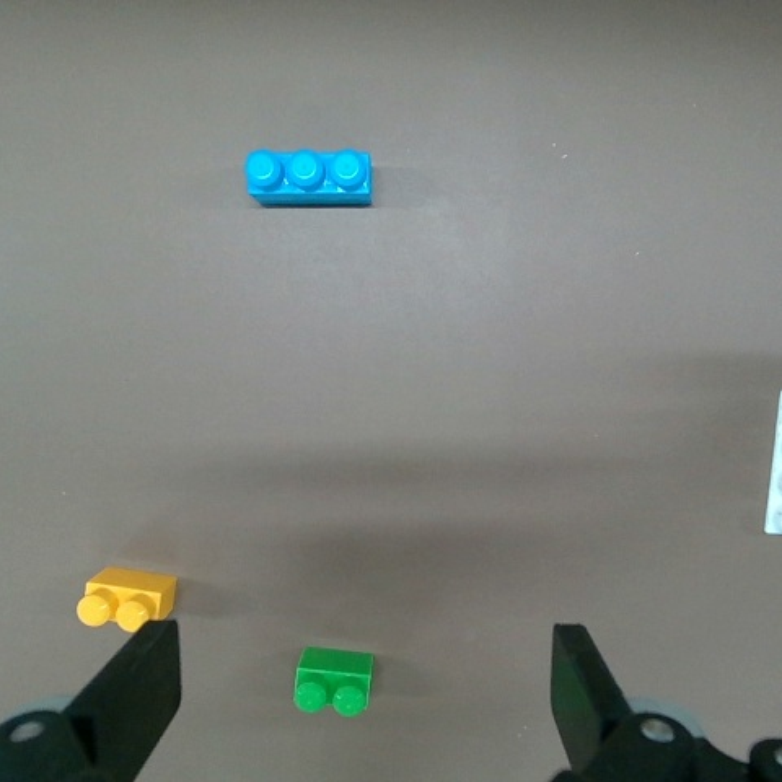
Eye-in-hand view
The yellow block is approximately 6.8 centimetres in width.
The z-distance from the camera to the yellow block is 51.9 centimetres.
